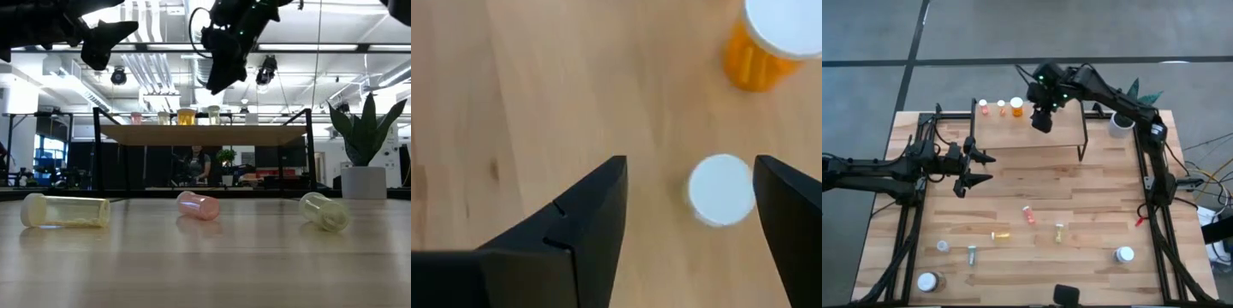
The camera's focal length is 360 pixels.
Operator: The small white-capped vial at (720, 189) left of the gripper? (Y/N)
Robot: N
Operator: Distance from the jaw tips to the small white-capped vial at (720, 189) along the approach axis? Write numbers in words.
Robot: fifty-six millimetres
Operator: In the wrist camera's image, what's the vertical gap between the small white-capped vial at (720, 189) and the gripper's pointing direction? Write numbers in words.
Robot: down by forty-two millimetres
